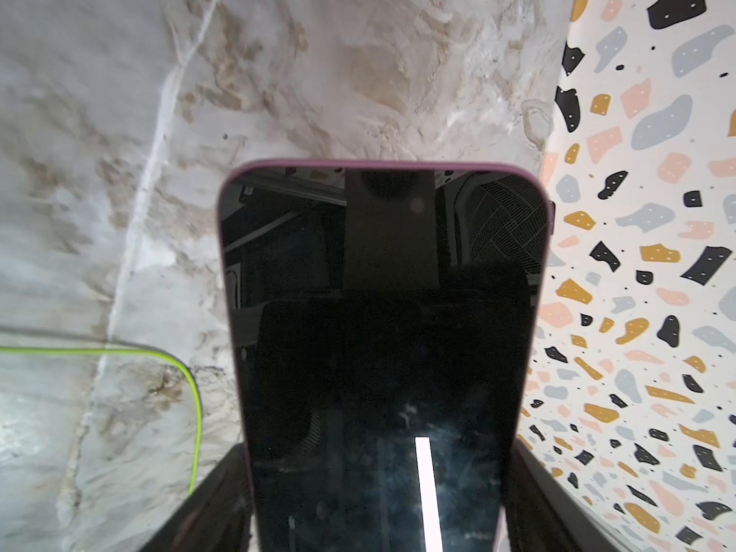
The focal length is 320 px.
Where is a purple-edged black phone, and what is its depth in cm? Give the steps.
Pixel: (382, 300)
Edge pixels: (233, 355), (530, 355)
Size in the image = 530 − 233 = 297 px
Actual size ≈ 7.1 cm
Distance = focal length × actual size ÷ size in the image = 320 × 7.1 ÷ 297 = 7.6 cm
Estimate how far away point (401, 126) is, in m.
0.237
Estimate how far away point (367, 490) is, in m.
0.089
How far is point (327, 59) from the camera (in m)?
0.179
